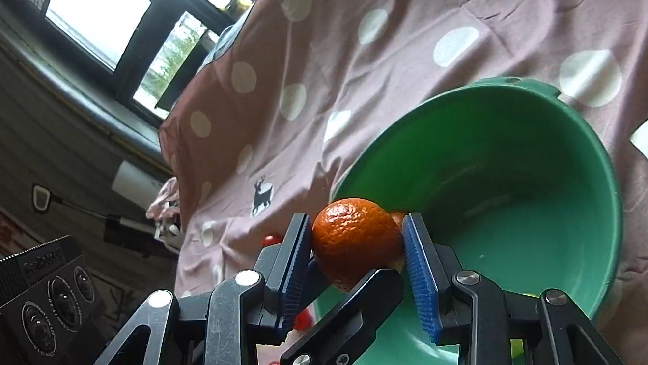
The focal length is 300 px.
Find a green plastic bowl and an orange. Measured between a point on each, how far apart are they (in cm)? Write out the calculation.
Green plastic bowl: pixel (511, 182), depth ≈ 21.0 cm
Orange: pixel (355, 239), depth ≈ 11.1 cm
Difference in the image plane ≈ 11.8 cm
Depth difference = 21.0 − 11.1 = 9.9 cm
Distance = √(difference in the image plane² + depth difference²) = √(11.8² + 9.9²) = 15.4 cm
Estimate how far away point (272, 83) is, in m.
0.59
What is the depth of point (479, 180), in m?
0.23
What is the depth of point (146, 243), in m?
1.19
